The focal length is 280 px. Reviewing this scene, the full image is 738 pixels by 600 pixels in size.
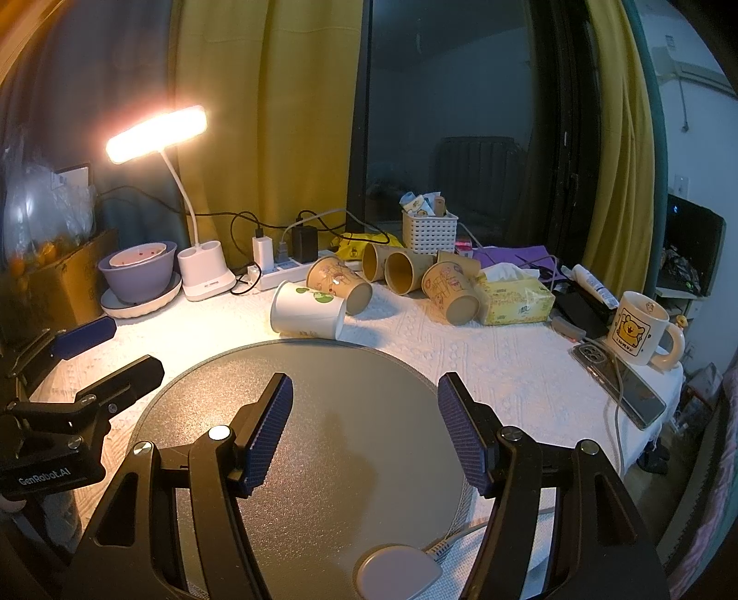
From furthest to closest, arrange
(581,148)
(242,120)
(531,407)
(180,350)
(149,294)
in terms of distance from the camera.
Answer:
(581,148)
(242,120)
(149,294)
(180,350)
(531,407)

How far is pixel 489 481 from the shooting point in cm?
6.1

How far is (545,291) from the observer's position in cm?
37.1

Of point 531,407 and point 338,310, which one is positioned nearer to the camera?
point 531,407

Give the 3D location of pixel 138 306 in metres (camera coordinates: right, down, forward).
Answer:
(-0.371, 0.005, 0.354)

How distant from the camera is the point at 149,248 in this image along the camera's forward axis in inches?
17.22

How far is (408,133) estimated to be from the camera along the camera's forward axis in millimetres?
668

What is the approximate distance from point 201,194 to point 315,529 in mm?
522

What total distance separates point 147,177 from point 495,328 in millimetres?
668

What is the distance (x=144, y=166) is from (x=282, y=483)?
57.3 cm

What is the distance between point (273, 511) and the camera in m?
0.155

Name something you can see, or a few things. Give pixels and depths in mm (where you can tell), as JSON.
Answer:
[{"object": "lit desk lamp", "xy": [205, 273], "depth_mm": 470}, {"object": "white dish", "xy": [143, 309], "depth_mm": 362}, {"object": "power strip", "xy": [286, 270], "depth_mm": 504}, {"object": "bear mug", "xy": [641, 330]}, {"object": "white puck", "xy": [397, 573]}, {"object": "phone", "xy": [635, 393]}]

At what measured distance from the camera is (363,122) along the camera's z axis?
53.2 centimetres

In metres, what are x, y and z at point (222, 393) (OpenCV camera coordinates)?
(-0.148, 0.093, 0.257)

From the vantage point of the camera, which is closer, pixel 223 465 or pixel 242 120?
pixel 223 465

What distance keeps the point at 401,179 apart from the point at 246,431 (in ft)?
2.451

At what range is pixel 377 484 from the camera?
0.598 ft

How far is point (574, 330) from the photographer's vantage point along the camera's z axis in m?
0.340
